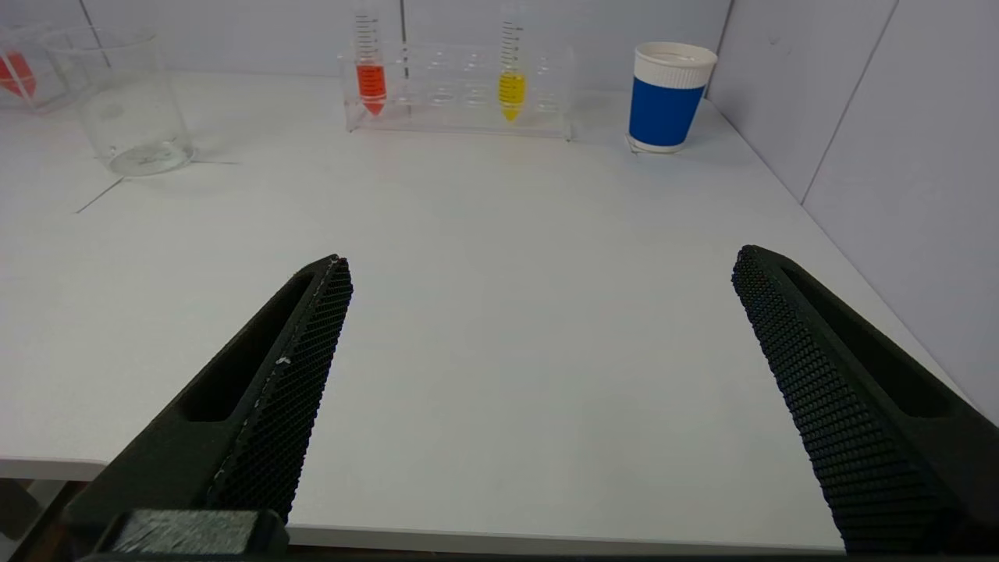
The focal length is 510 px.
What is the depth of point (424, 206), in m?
0.416
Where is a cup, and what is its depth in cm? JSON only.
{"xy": [674, 65], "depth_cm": 45.5}
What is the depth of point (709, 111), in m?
0.628
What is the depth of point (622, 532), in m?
0.211
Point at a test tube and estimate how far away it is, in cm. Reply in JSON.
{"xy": [365, 53], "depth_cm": 53.6}
